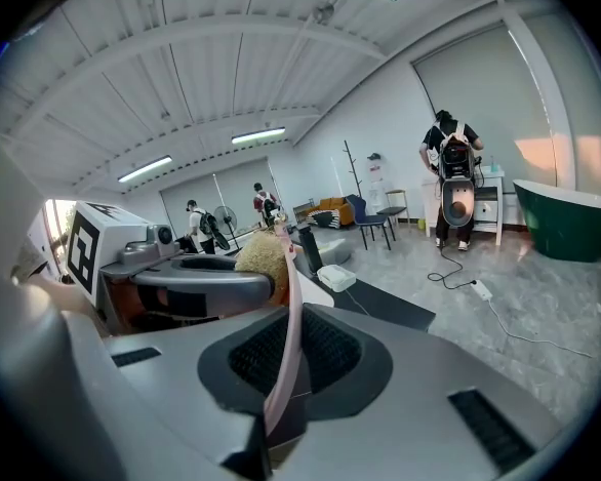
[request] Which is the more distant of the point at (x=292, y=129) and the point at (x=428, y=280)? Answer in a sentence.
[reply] Of the two, the point at (x=292, y=129) and the point at (x=428, y=280), the farther is the point at (x=292, y=129).
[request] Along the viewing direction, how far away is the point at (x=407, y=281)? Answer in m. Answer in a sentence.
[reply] As far as I can tell, the point at (x=407, y=281) is 1.31 metres from the camera.
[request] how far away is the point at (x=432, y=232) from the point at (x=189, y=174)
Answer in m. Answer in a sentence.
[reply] The estimated distance from the point at (x=432, y=232) to the point at (x=189, y=174) is 5.60 metres.
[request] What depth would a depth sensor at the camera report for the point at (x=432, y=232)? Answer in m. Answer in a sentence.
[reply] The estimated depth of the point at (x=432, y=232) from the camera is 1.79 metres.
